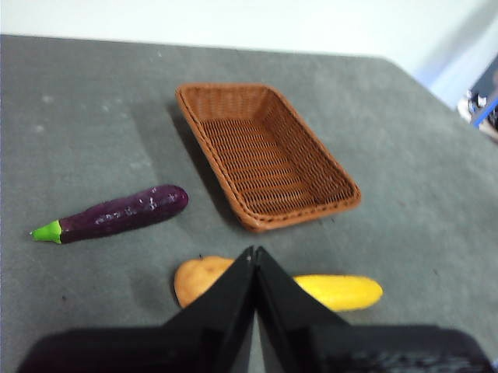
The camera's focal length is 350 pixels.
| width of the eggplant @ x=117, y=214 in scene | 39 mm. |
